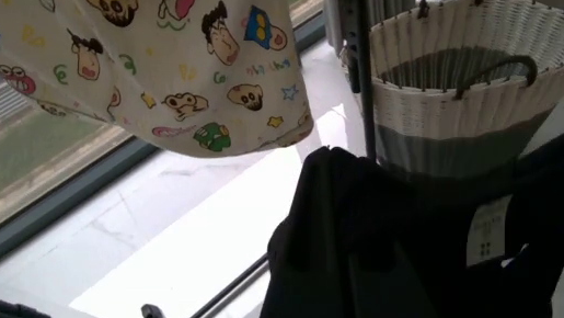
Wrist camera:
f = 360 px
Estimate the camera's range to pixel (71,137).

50.9 inches

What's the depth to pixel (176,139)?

19.4 inches

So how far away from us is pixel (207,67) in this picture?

15.0 inches

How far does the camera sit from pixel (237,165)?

51.0 inches

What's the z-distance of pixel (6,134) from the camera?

46.2 inches

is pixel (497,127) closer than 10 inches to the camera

Nope

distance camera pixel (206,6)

13.7 inches

